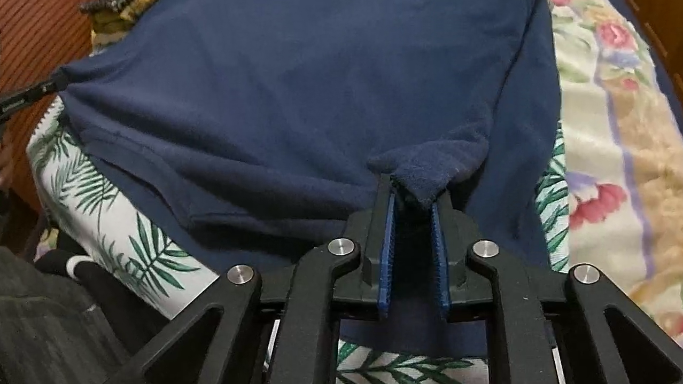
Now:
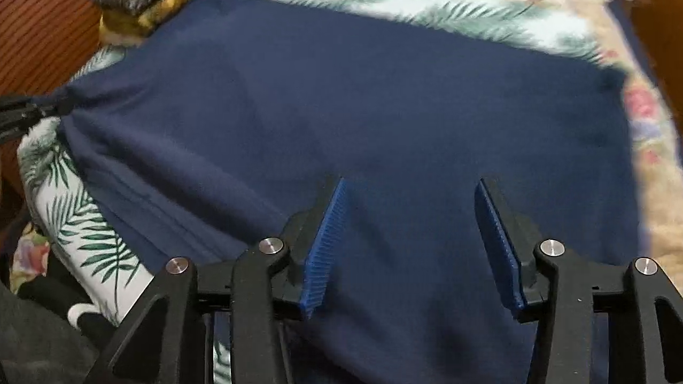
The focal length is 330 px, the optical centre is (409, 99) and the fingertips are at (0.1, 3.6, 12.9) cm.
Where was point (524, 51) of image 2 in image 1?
out of view
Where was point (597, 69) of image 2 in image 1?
out of view
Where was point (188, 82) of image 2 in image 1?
[164, 51]
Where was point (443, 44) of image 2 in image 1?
out of view
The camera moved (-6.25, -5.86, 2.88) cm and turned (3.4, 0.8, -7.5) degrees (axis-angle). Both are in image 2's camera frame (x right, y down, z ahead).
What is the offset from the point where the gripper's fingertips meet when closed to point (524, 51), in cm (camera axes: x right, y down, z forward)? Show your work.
In image 1: out of view, so can't triangulate
Estimated depth ≈ 30.8 cm
Right of the camera ≈ 11.3 cm
Down from the camera ≈ -4.7 cm
From the fingertips = (right, down, depth) - fingertips = (11.3, -4.7, 30.8) - (0.1, 3.6, 12.9) = (11.2, -8.3, 17.9) cm
If I closed now, would that point be between the fingertips? no
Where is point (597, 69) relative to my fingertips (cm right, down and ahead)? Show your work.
In image 1: out of view, so can't triangulate
Estimated depth ≈ 26.1 cm
Right of the camera ≈ 16.9 cm
Down from the camera ≈ -2.6 cm
From the fingertips = (right, down, depth) - fingertips = (16.9, -2.6, 26.1) - (0.1, 3.6, 12.9) = (16.8, -6.2, 13.2) cm
If I closed now, would that point be between the fingertips? no
